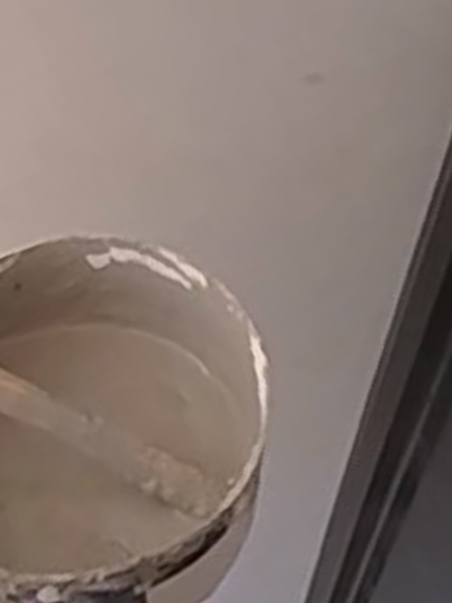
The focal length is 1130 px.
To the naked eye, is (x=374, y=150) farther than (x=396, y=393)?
No

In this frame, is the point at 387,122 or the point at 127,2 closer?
the point at 127,2

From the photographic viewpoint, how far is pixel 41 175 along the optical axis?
2.395ft

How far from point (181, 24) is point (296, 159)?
143 mm

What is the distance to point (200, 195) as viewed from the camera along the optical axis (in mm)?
776

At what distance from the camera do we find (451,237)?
35.54 inches

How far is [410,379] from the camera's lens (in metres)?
1.08

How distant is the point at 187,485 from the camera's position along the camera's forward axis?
1.782ft

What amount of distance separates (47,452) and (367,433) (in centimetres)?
62.4

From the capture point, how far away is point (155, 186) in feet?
2.49

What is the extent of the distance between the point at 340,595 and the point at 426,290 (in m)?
0.68

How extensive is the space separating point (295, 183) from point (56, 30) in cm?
21.2

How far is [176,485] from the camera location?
54.2 centimetres

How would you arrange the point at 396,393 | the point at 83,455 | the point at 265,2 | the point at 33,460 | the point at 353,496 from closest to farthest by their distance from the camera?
the point at 83,455
the point at 33,460
the point at 265,2
the point at 396,393
the point at 353,496

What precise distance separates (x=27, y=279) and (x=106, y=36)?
0.580ft

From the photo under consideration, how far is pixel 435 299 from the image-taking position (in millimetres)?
963

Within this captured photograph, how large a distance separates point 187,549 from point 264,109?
1.091ft

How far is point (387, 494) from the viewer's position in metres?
1.27

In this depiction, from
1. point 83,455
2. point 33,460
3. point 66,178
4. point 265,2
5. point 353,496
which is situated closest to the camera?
point 83,455

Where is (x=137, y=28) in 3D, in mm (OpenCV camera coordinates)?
(-53, -164, 663)

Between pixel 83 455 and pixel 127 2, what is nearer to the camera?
pixel 83 455

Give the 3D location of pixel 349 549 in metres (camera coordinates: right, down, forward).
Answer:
(0.147, 0.291, 1.391)

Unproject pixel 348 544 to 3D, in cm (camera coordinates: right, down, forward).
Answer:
(14.4, 28.3, 137.8)
